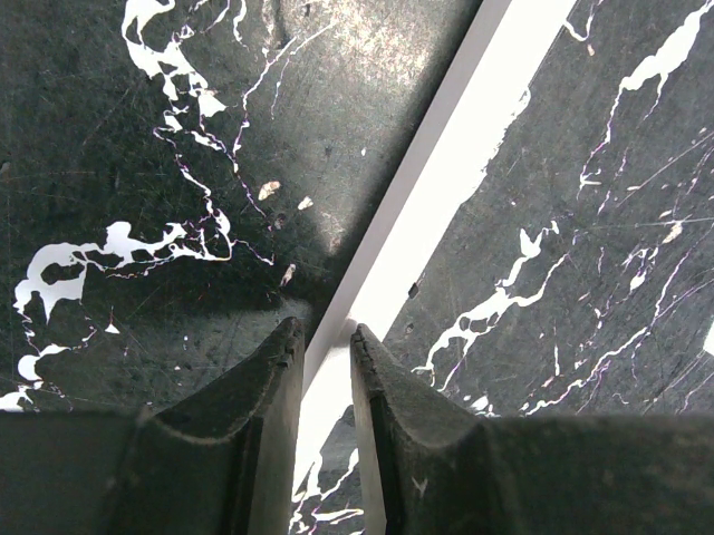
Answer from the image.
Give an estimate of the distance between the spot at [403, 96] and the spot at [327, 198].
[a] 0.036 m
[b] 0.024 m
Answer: [a] 0.036 m
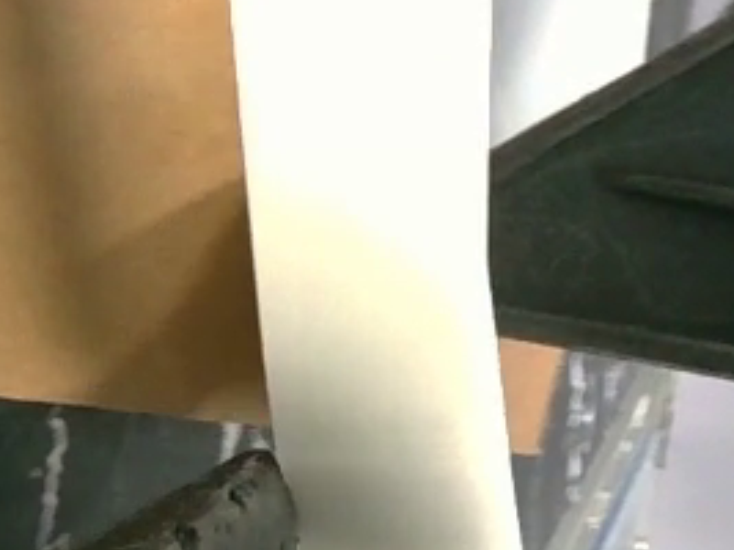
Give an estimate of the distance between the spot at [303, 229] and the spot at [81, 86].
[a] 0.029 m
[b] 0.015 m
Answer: [a] 0.029 m
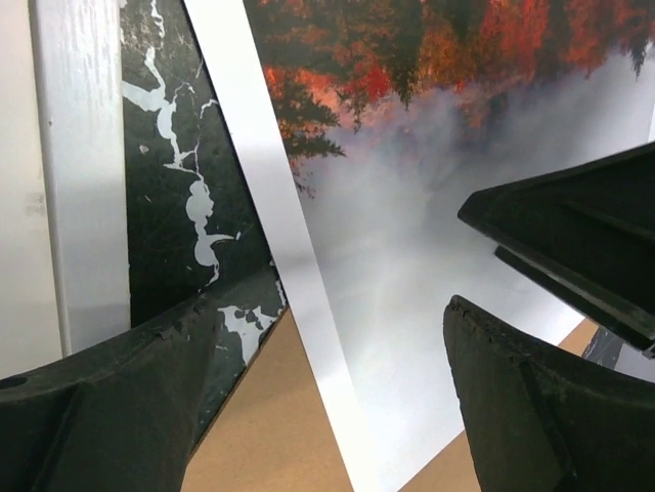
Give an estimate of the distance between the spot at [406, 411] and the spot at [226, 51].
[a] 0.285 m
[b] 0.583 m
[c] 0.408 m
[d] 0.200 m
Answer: [d] 0.200 m
